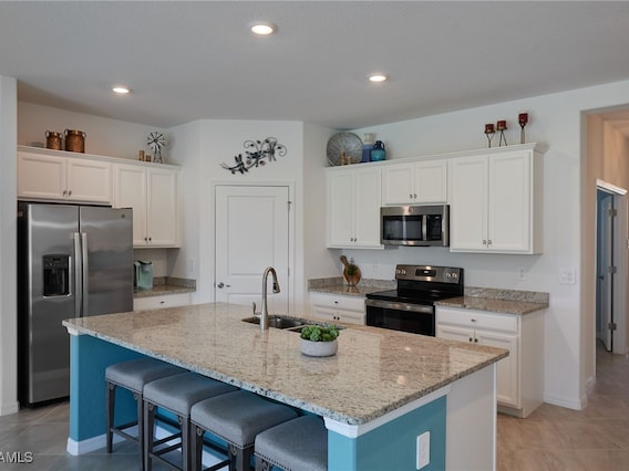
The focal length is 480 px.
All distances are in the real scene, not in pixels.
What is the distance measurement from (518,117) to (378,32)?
6.38ft

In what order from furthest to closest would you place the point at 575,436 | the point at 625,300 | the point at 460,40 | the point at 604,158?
the point at 625,300 → the point at 604,158 → the point at 575,436 → the point at 460,40

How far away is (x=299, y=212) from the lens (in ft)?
17.0

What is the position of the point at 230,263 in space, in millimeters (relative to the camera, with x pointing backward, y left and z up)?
(-5123, 885, -299)

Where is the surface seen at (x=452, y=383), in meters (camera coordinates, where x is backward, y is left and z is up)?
(-2.03, -0.58, -0.62)

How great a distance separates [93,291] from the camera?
4.24 m

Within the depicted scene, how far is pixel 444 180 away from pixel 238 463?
3183 millimetres

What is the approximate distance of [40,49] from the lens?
3136 mm

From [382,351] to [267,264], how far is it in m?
2.89

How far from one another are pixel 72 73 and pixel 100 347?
2.03 metres

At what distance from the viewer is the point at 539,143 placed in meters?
4.20

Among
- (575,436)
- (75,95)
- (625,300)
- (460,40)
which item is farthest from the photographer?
(625,300)

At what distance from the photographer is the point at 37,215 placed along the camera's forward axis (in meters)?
3.93

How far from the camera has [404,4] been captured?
252 cm

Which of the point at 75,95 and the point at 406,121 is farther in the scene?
the point at 406,121

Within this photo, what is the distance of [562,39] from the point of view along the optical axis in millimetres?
2942

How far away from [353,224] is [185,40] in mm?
2771

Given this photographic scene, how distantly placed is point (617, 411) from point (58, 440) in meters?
4.31

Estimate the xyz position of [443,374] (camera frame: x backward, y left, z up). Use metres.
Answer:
(-2.01, -0.53, -0.57)

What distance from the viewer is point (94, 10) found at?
2.58 m

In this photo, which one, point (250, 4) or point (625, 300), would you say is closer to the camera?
point (250, 4)

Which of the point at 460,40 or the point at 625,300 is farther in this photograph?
the point at 625,300

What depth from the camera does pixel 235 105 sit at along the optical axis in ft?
14.8
